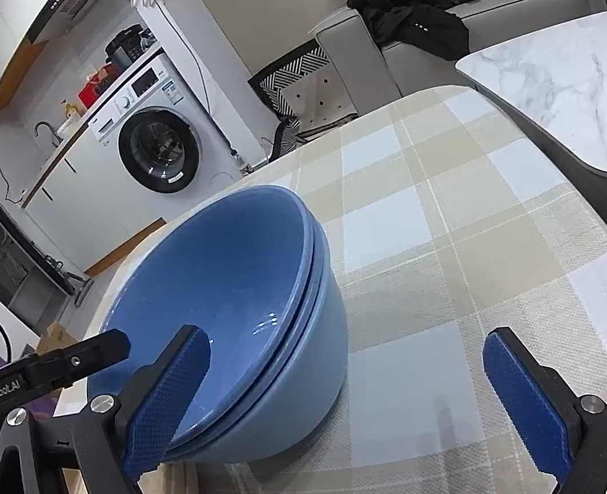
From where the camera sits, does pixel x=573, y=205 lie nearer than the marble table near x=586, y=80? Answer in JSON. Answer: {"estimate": true}
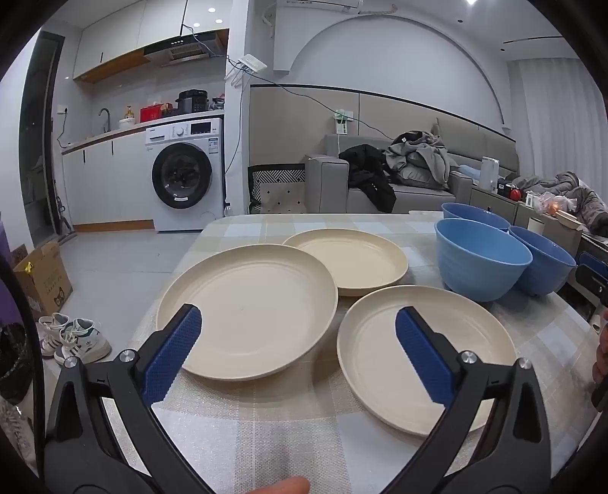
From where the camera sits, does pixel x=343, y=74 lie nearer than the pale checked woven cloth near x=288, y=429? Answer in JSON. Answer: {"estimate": false}
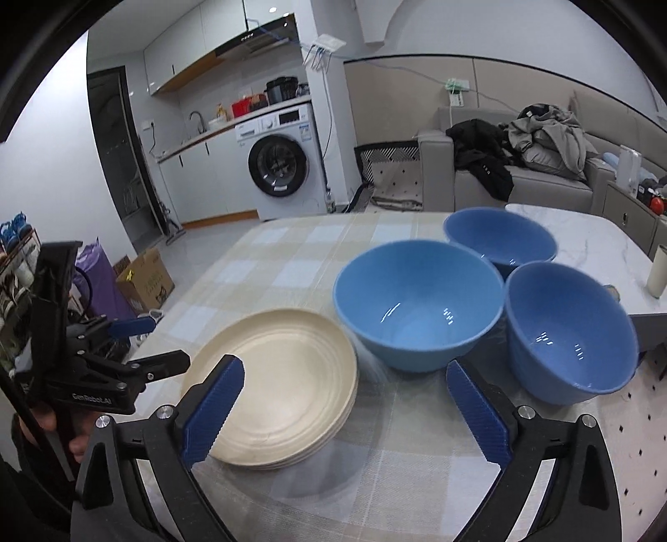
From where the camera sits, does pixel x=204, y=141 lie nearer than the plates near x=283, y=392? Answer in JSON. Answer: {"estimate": false}
